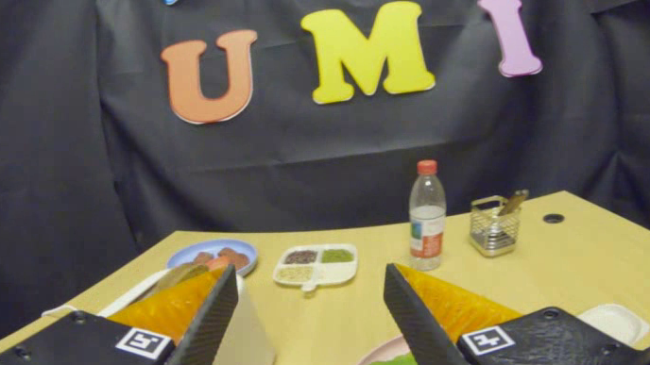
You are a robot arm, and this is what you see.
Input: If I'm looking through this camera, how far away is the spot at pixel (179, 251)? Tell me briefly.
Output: Roughly 675 millimeters.
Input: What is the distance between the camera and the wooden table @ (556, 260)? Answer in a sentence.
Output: It's roughly 429 millimeters from the lens.
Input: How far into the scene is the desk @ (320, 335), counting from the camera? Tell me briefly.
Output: 407 millimeters, roughly.
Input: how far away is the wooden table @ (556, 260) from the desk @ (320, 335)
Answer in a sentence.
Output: The distance is about 444 millimeters.
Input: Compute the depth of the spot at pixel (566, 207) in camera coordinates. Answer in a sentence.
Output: The spot at pixel (566, 207) sits about 593 millimeters away.
